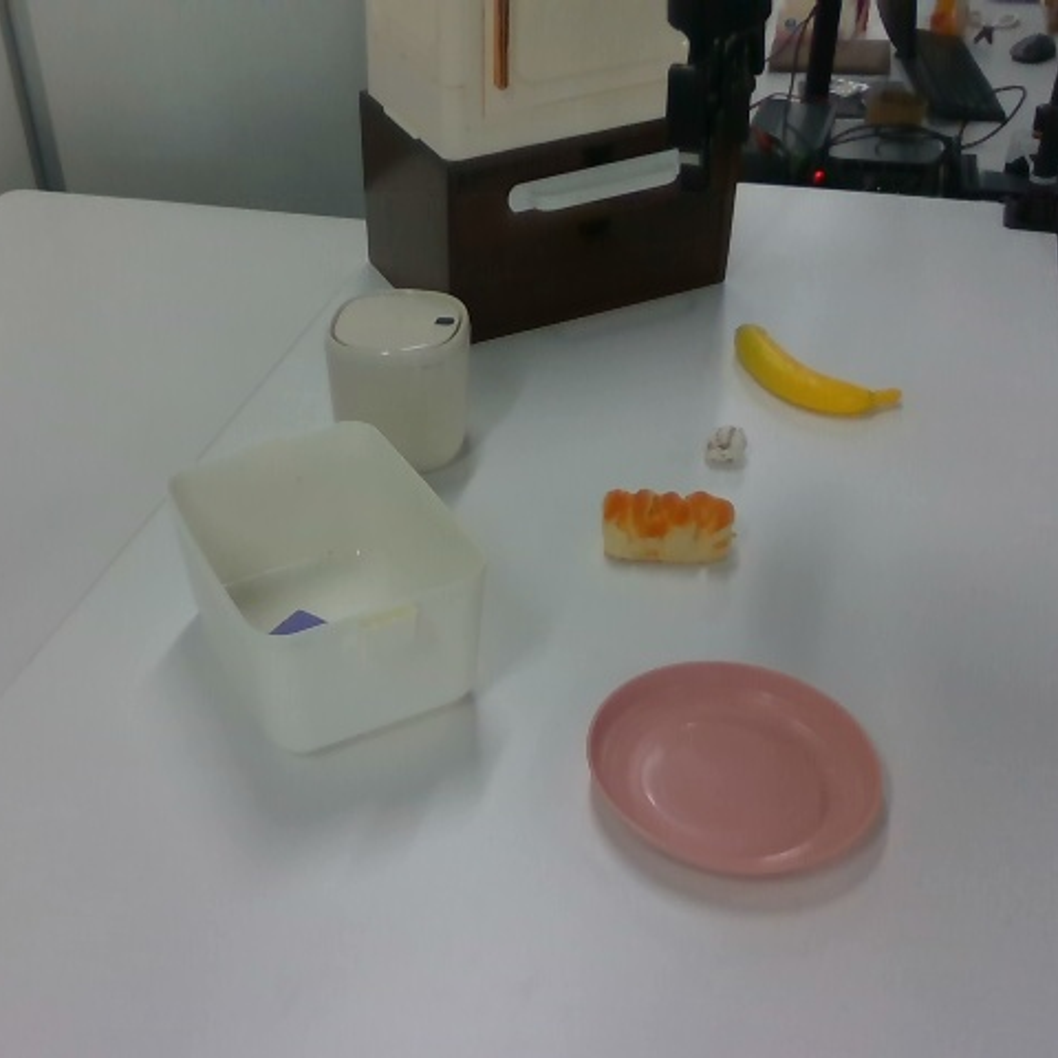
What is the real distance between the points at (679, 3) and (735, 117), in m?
0.142
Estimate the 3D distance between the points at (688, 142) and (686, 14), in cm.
8.8
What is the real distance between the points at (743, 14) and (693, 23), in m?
0.035
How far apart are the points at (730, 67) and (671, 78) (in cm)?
5.6
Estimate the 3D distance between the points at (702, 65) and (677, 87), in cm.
2.6
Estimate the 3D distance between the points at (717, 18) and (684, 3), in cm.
2.6
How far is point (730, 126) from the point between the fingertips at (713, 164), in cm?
4.6
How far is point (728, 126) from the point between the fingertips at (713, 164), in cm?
4.6
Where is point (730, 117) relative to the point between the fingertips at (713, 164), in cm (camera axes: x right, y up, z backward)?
1.8, 4.1, -1.6
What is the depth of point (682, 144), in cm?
98.4
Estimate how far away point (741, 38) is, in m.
1.010
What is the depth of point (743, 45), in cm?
100.1
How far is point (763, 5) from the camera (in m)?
0.957
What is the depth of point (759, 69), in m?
1.063
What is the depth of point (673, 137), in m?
0.988
